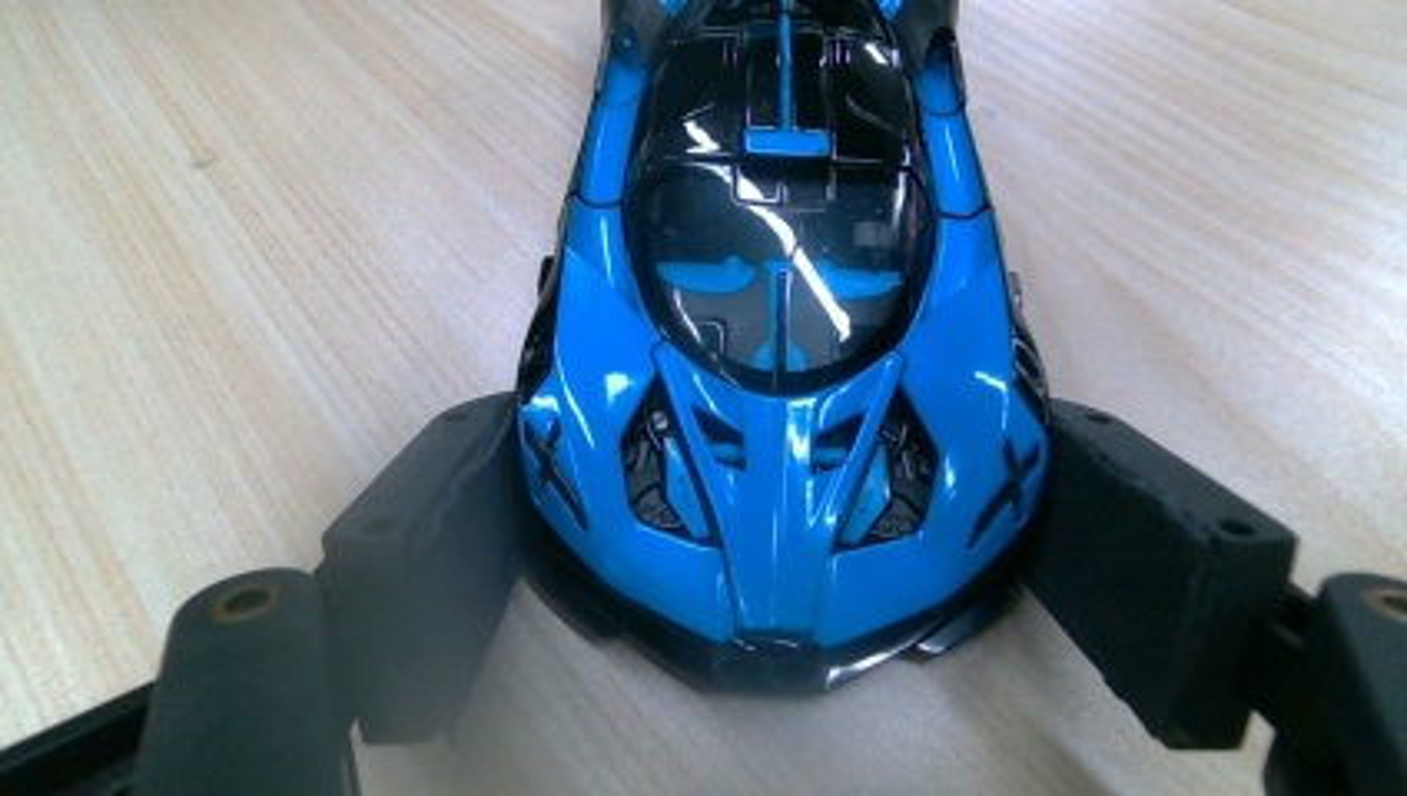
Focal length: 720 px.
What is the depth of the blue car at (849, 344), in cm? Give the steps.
Physical span ≈ 6.0 cm
Opposite edges: (525, 344), (1033, 344)
Span in the image = 1033 − 525 = 508 px
Depth = focal length × physical span ÷ span in the image = 720 × 6.0 ÷ 508 = 8.5 cm
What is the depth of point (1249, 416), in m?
0.114
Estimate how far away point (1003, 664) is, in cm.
9.5
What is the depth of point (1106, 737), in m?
0.091
